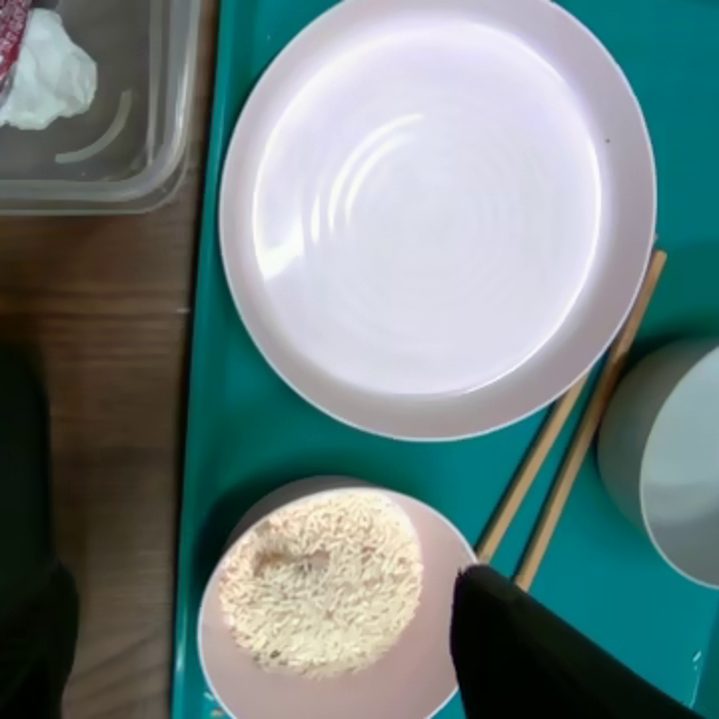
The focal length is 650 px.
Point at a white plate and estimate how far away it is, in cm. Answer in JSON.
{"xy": [440, 178], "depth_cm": 27.6}
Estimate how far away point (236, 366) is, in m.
0.283
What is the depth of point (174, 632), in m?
0.305
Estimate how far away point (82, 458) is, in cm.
28.3
